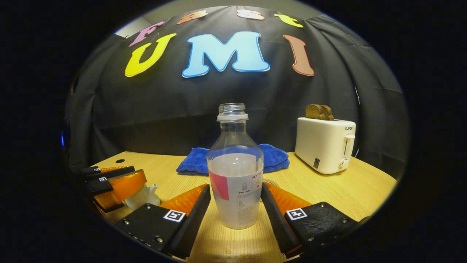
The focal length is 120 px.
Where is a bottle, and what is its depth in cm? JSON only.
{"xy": [235, 175], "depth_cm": 9.5}
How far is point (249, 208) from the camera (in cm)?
10.6
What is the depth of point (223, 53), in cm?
36.8
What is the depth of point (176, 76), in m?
0.380
